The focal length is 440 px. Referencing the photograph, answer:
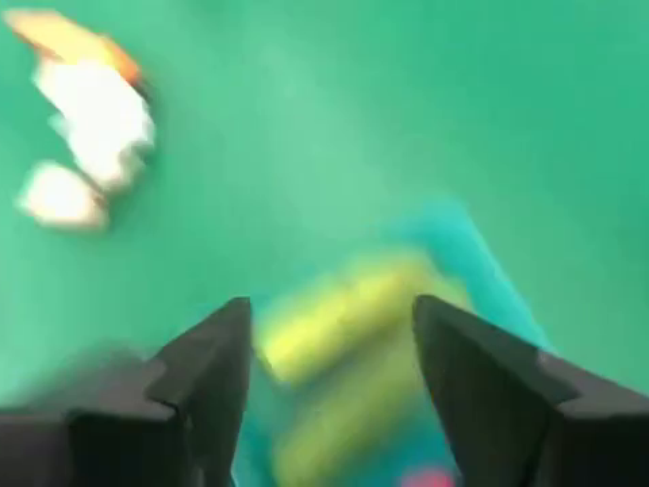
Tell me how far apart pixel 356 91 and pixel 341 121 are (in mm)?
28

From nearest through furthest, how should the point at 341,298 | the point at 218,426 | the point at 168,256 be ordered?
the point at 218,426, the point at 341,298, the point at 168,256

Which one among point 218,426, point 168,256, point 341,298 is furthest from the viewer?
point 168,256

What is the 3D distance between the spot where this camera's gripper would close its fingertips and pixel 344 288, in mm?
172

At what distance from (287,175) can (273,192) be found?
17 millimetres

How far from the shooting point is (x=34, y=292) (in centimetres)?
33.2

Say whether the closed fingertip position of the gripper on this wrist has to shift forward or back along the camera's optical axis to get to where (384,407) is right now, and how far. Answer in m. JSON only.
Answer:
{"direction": "forward", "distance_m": 0.155}

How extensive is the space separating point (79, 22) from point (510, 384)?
45.7 cm

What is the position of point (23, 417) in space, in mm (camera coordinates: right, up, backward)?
(-24, -14, -33)

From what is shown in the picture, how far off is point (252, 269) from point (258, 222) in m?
0.037

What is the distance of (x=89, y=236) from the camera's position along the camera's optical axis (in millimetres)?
339

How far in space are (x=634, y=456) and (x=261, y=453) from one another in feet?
0.900

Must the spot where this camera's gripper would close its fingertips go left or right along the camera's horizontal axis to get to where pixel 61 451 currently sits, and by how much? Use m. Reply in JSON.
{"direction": "left", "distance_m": 0.024}

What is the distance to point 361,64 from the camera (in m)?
0.356

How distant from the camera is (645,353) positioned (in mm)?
302

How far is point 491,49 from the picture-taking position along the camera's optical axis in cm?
35.2

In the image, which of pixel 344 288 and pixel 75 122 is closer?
pixel 344 288

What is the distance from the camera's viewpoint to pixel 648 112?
33.6cm

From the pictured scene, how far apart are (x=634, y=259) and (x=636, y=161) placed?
0.071 metres

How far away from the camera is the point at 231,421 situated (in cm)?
7.0

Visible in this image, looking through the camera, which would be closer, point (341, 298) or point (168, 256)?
point (341, 298)

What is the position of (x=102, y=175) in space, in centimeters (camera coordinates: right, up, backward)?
(-17.7, 5.4, -33.6)

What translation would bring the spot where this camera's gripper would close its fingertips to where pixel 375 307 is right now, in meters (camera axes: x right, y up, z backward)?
(0.029, -0.021, -0.164)

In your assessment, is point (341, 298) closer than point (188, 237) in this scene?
Yes

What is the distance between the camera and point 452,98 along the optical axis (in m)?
0.346

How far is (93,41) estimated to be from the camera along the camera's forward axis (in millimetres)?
345

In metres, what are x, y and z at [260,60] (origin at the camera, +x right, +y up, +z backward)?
(-0.054, 0.153, -0.362)
